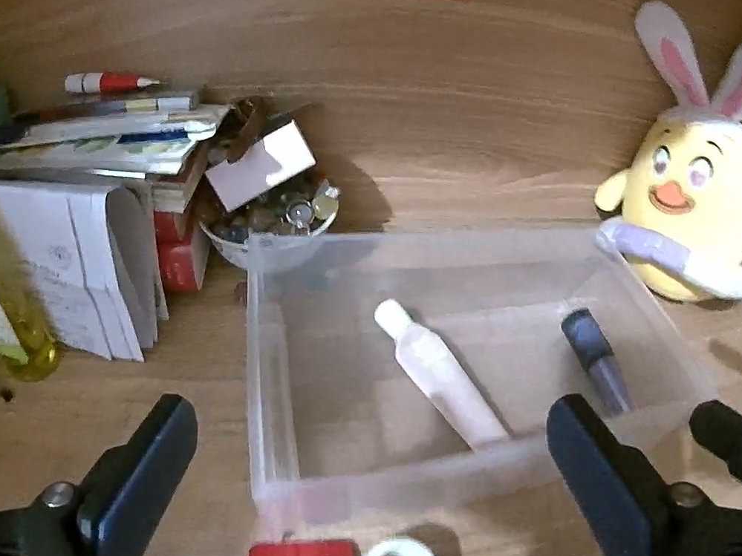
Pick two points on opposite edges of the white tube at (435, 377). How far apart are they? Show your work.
True size ≈ 3.2 cm
Opposite edges: (420, 390), (458, 359)
Size in pixels = sqrt((458 - 420)^2 + (390 - 359)^2) = 49 px
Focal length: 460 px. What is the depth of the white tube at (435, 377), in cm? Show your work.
Depth = focal length * true size / size in pixels = 460 * 3.2 / 49 = 30.0 cm
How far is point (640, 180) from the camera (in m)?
0.37
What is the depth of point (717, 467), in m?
0.24
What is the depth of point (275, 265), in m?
0.29
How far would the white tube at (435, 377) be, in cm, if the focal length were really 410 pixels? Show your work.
Depth = focal length * true size / size in pixels = 410 * 3.2 / 49 = 26.8 cm
